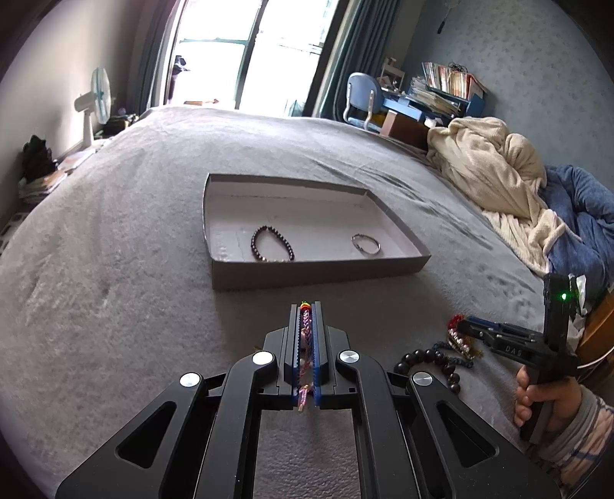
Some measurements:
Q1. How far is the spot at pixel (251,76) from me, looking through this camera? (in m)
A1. 2.041 m

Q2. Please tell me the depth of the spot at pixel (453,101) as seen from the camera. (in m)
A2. 1.299 m

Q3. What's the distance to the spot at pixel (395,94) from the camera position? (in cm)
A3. 146.9 cm

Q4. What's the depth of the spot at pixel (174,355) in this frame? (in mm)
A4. 145 mm

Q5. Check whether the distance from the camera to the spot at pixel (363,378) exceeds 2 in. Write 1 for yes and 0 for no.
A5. 1

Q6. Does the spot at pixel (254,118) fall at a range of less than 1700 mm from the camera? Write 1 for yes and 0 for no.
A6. 1

